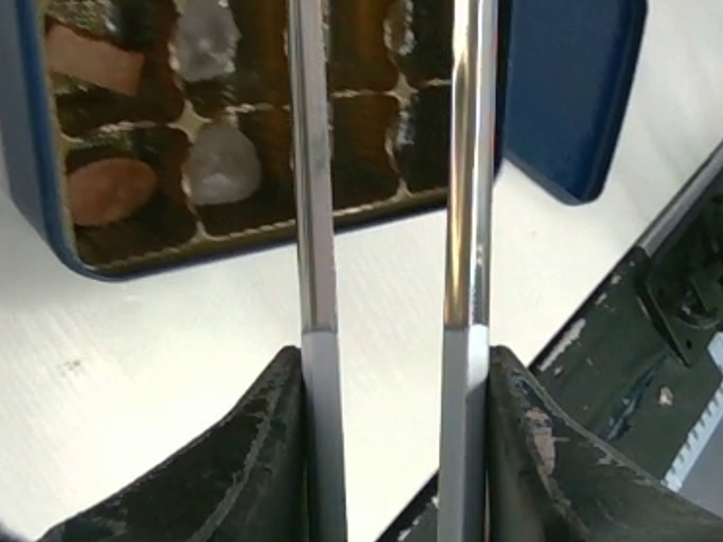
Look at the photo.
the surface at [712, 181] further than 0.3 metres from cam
Yep
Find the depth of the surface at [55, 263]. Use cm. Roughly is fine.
32 centimetres
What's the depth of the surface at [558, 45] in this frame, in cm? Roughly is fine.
50 centimetres
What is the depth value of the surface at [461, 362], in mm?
122 millimetres
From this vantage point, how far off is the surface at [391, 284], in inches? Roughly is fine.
16 inches
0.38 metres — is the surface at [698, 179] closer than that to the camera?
Nope
